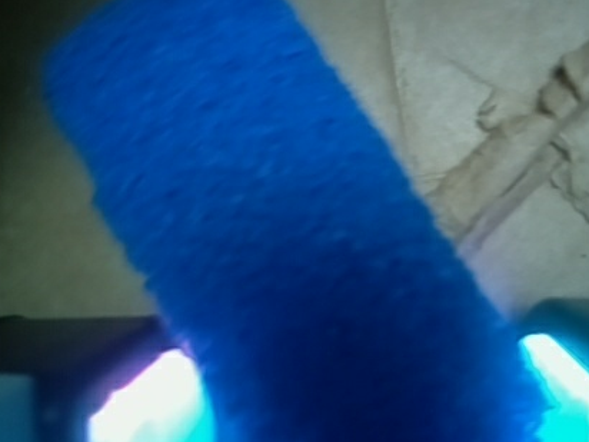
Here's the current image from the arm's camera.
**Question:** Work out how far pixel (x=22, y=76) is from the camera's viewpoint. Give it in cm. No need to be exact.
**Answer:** 8 cm

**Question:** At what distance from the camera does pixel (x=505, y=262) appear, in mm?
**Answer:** 65 mm

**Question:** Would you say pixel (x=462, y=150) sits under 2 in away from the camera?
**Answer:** No

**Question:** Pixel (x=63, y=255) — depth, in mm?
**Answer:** 79 mm

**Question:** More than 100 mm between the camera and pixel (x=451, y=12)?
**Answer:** No

